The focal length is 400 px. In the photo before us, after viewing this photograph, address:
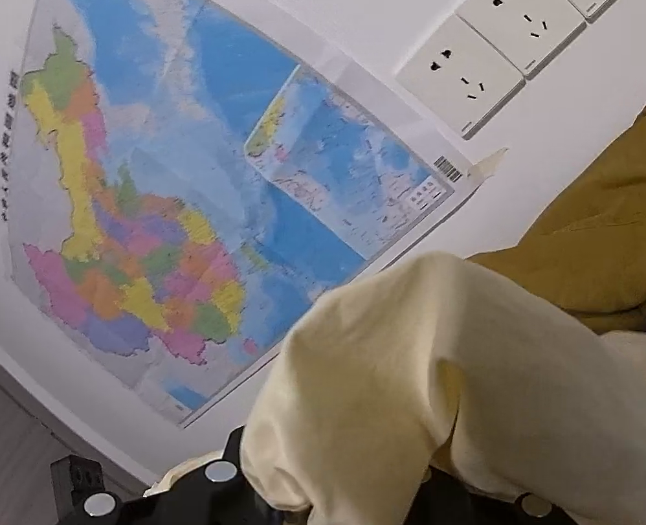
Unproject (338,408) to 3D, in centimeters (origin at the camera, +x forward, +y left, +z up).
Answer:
(7.1, -0.3, -2.7)

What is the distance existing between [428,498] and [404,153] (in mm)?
339

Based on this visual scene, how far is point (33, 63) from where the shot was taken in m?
0.413

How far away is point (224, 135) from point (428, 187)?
0.220 m

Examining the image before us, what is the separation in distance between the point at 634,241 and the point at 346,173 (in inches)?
10.81

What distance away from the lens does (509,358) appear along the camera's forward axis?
74 millimetres

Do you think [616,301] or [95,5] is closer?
[616,301]

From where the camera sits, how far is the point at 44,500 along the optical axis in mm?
1069

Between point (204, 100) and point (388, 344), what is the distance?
397 millimetres

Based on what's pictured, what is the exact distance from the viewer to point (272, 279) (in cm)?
51.8

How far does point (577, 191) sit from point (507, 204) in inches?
2.93

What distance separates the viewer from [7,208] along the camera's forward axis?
0.628 m

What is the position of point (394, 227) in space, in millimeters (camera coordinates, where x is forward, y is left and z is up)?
(417, -75, 37)

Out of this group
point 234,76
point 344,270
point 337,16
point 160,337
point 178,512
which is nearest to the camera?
point 178,512

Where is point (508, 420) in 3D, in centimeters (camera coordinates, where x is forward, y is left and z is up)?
(7.2, -3.9, -3.2)

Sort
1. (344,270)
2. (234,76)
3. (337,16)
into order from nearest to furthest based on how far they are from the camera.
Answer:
(337,16)
(234,76)
(344,270)

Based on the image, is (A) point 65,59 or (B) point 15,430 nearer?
(A) point 65,59

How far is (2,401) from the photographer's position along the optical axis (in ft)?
3.814

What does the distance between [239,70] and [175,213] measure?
21.7cm

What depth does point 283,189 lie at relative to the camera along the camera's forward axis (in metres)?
0.433

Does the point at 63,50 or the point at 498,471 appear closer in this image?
the point at 498,471

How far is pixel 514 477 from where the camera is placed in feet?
0.231

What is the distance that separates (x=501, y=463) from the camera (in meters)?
0.071
